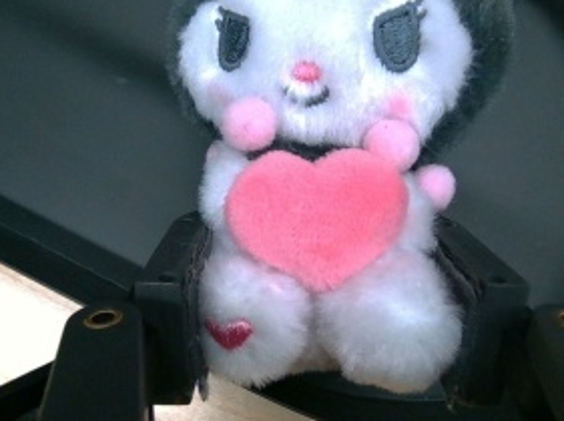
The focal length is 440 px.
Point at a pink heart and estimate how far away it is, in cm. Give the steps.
Position in the image: (316, 213)
Endpoints: (250, 169), (386, 245)
Size in the image = sqrt((386 - 250)^2 + (245 - 169)^2) = 156 px
Actual size ≈ 2.4 cm
Distance = focal length * actual size / size in the image = 440 * 2.4 / 156 = 6.8 cm
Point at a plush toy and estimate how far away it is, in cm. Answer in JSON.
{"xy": [334, 79], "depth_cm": 7.0}
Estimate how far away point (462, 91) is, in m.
0.074
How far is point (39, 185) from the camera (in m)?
0.134
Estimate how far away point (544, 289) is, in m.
0.132
